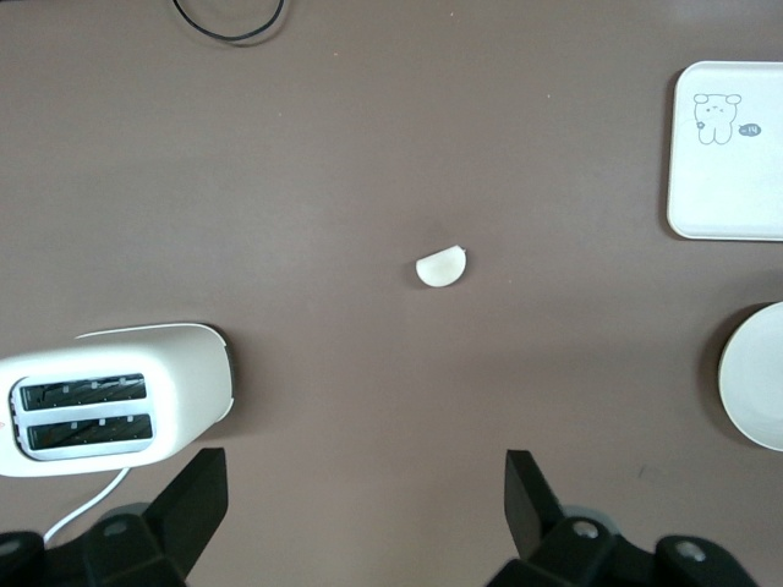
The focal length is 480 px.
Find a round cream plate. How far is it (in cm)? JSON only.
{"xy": [759, 391], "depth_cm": 61.8}
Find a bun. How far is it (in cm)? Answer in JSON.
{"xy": [441, 265], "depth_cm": 59.4}
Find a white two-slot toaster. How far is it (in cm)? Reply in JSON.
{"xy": [110, 396], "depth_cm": 51.9}
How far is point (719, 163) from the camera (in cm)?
59.9
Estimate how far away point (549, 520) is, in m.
0.113
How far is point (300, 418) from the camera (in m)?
0.630
